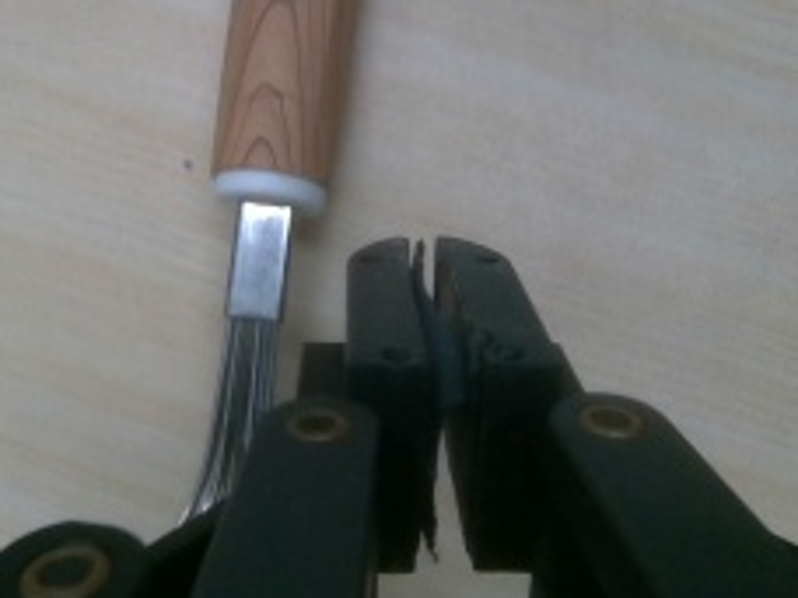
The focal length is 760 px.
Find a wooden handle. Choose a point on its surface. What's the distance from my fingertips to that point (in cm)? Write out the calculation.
Where the fingertips would meet: at (412, 292), depth: about 11.2 cm
Wooden handle: at (285, 82), depth: about 14.4 cm
Forward = object depth - fingertip depth = 14.4 - 11.2 = 3.2 cm
Right of the fingertips: about -2.1 cm
Down from the fingertips: about -3.8 cm
Total distance = sqrt(forward^2 + right^2 + down^2) = sqrt(3.2^2 + (-2.1)^2 + (-3.8)^2) = 5.4 cm
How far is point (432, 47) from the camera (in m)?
0.158
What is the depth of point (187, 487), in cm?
15.1
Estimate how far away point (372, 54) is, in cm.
15.8
